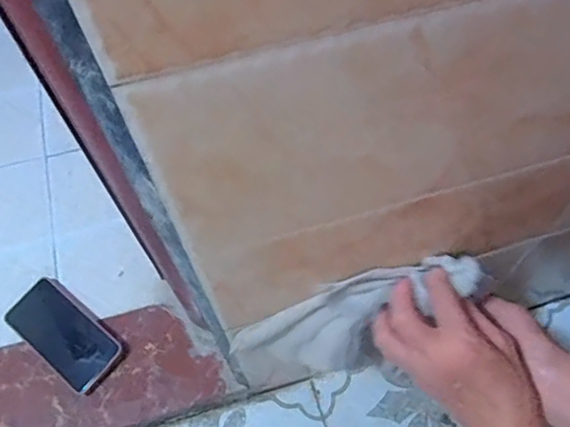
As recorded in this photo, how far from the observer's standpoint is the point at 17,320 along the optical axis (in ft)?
2.273

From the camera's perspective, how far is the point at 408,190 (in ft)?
1.047

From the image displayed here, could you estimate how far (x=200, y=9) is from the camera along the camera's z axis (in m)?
0.169

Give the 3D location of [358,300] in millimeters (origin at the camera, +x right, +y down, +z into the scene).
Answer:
(57, 69, 412)

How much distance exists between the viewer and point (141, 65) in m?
0.182

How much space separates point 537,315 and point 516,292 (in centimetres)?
4.3

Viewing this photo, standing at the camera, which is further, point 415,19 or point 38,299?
point 38,299

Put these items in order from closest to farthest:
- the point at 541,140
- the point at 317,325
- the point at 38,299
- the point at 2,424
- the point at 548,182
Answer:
the point at 541,140 → the point at 548,182 → the point at 317,325 → the point at 2,424 → the point at 38,299

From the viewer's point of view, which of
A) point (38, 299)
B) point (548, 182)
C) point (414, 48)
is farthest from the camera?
point (38, 299)

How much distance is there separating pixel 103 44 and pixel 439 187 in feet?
0.729

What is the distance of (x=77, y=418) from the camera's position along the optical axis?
2.106 feet

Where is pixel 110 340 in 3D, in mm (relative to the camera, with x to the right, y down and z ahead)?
(-227, 165, 685)

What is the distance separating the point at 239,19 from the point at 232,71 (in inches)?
0.91

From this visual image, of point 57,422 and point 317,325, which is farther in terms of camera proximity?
point 57,422

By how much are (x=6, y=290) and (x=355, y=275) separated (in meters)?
0.534

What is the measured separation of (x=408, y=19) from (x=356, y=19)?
0.022 m

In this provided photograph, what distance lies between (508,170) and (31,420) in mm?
612

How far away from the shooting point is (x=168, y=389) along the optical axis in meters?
0.661

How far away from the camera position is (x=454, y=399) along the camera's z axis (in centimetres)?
39.6

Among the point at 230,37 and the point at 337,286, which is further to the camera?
the point at 337,286

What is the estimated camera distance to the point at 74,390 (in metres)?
0.658

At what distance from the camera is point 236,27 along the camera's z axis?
179 mm

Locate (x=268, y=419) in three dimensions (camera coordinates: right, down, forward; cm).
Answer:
(-2.1, 26.6, 67.7)
